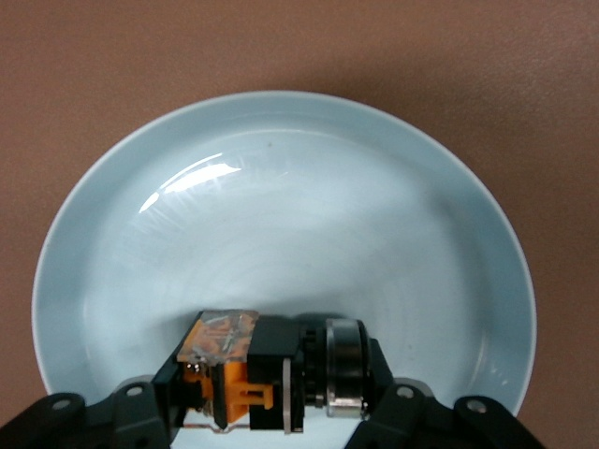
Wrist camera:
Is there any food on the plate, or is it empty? No food on it
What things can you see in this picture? A pale blue-white round plate on a brown surface, with black, orange and silver gripper parts in front of it.
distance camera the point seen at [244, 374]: 4.6 inches
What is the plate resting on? A plain brown surface
